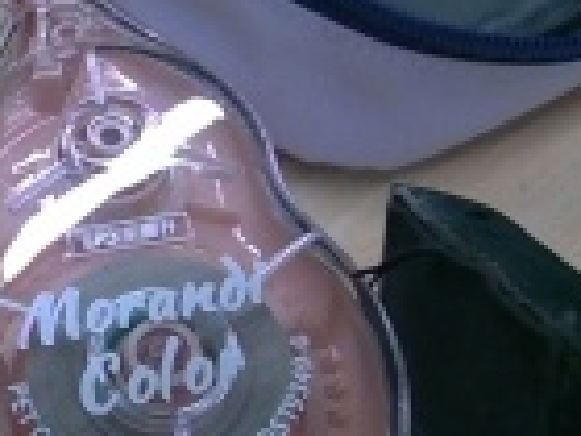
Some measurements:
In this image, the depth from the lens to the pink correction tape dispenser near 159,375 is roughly 87 mm.
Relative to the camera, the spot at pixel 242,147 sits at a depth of 104 mm.
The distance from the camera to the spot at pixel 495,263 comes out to 91 mm.
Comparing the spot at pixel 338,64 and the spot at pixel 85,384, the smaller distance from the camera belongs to the spot at pixel 85,384.
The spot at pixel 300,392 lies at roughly 90 mm from the camera.
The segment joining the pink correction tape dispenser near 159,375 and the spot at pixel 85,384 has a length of 7 mm.
